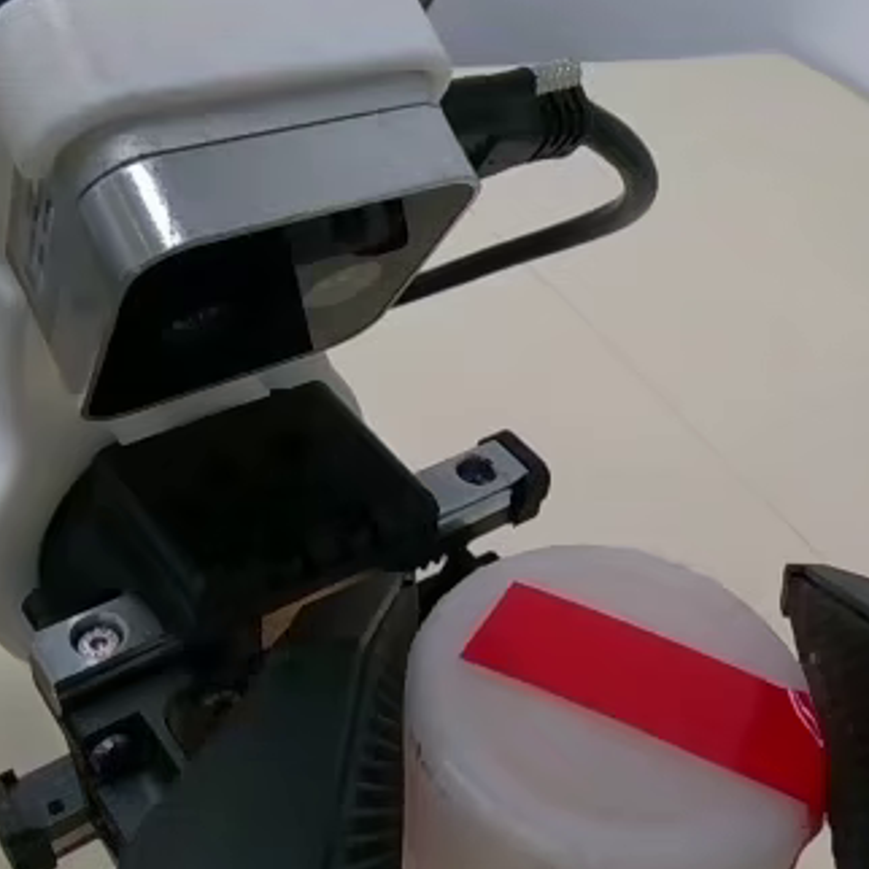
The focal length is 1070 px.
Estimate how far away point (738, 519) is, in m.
0.385
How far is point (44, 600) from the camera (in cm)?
15.5
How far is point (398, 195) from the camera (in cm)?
10.5
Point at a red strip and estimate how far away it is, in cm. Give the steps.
Position in the image: (541, 638)
Edges: (489, 613), (823, 759)
Size in pixels = √((823 - 489)² + (759 - 613)²) = 365 px
Physical size ≈ 3.1 cm
Depth = focal length × physical size / size in pixels = 1070 × 3.1 / 365 = 9.1 cm
